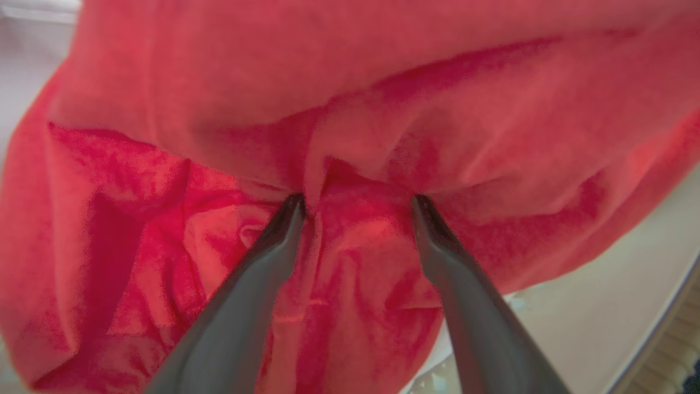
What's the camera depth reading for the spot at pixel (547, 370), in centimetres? approximately 5.1 cm
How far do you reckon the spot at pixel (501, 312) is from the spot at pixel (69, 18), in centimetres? approximately 16.6 cm
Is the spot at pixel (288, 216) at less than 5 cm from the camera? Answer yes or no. no
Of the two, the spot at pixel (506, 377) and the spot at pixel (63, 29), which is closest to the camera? the spot at pixel (506, 377)
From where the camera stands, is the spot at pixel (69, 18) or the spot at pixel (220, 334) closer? the spot at pixel (220, 334)
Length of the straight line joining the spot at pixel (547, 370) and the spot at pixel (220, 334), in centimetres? approximately 6.9 cm
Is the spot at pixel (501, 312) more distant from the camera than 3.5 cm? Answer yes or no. yes
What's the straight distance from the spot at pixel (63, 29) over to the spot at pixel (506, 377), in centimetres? approximately 16.9 cm
